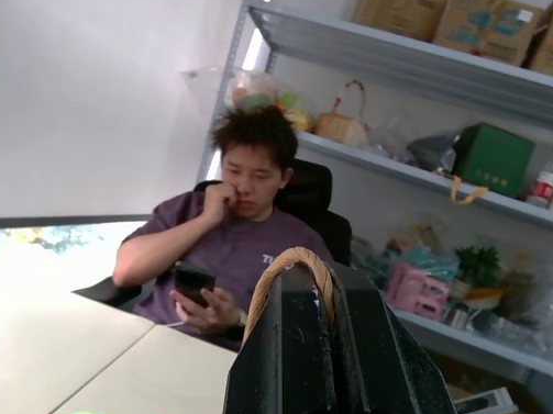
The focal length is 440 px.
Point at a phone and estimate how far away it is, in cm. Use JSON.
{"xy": [192, 279], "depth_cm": 85.0}
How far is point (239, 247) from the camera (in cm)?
104.6
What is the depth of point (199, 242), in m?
1.043
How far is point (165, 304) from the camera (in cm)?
94.6
